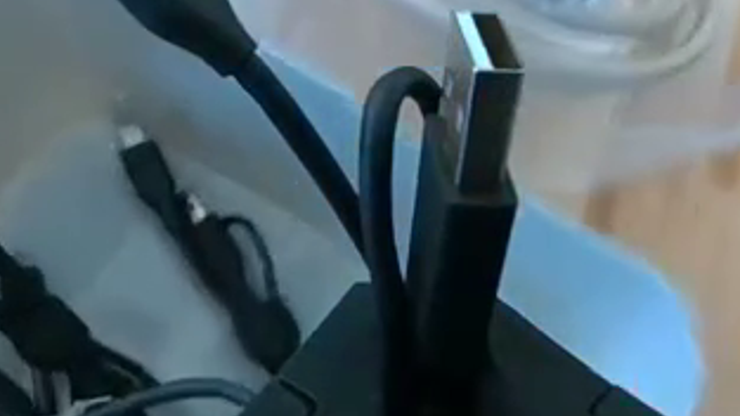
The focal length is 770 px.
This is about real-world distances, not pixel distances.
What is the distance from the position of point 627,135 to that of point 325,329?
0.822 ft

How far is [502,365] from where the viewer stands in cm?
7.8

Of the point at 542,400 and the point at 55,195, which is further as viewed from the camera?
the point at 55,195

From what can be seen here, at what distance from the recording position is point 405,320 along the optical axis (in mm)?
87

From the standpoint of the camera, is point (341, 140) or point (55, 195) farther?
point (55, 195)

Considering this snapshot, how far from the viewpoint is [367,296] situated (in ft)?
0.322

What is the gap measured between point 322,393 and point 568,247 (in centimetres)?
14.1

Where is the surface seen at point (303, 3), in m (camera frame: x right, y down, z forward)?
(-0.025, -0.076, 0.283)

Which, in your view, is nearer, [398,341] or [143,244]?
[398,341]

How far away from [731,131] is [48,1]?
0.271 meters

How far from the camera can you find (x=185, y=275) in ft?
0.791

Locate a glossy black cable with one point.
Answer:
[199,1]

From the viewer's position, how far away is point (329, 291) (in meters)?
0.254

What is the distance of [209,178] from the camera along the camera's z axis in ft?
0.826

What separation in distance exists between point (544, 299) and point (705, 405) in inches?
4.09

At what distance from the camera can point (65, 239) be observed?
0.234m

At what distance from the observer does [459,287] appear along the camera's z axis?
79 millimetres

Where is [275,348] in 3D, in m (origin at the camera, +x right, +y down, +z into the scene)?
(-0.029, 0.043, 0.233)
